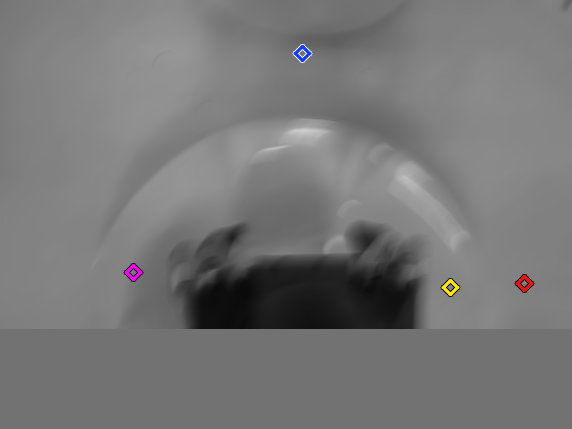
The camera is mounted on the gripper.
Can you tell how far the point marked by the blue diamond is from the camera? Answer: Somewhere near 28.0 cm.
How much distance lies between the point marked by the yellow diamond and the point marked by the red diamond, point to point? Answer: That's roughly 8.1 cm.
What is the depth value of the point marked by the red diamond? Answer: That's 27.0 cm.
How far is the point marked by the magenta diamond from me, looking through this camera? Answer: The camera is 23.4 cm from the point marked by the magenta diamond.
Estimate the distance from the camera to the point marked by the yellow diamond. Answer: Maybe 25.2 cm.
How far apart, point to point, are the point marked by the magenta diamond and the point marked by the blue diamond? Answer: The distance is about 24.1 cm.
